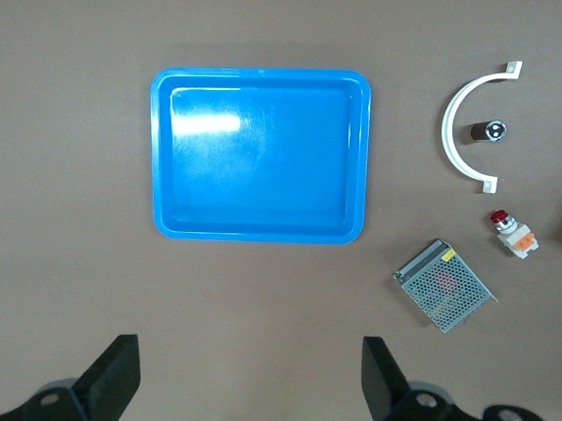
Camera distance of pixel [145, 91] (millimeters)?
601 mm.

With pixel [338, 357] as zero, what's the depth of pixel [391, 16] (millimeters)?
-93 mm.

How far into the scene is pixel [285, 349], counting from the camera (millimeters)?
668 mm.

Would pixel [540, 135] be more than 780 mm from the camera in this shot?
No.

